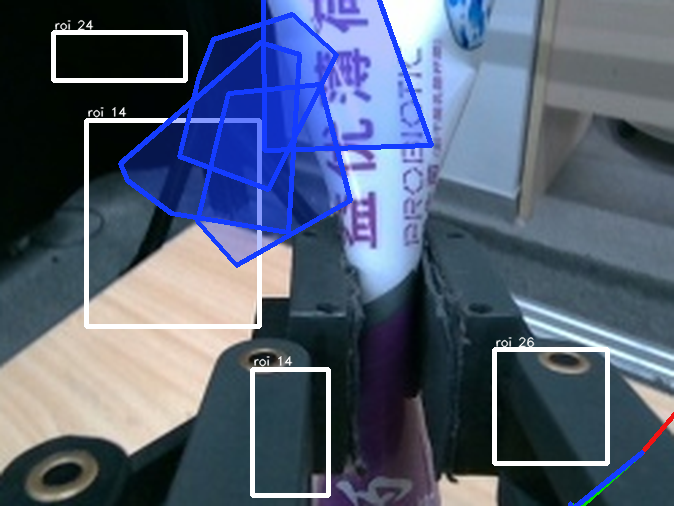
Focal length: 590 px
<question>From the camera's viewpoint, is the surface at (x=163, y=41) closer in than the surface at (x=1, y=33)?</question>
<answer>no</answer>
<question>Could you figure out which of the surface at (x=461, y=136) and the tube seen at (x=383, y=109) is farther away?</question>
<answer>the surface at (x=461, y=136)</answer>
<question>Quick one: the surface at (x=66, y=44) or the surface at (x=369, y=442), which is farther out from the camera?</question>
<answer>the surface at (x=66, y=44)</answer>
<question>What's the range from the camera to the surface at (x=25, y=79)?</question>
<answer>~4.3 feet</answer>
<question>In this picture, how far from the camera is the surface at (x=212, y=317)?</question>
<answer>~1.6 feet</answer>
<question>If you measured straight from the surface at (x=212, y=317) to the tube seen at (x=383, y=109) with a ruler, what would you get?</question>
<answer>~1.4 feet</answer>
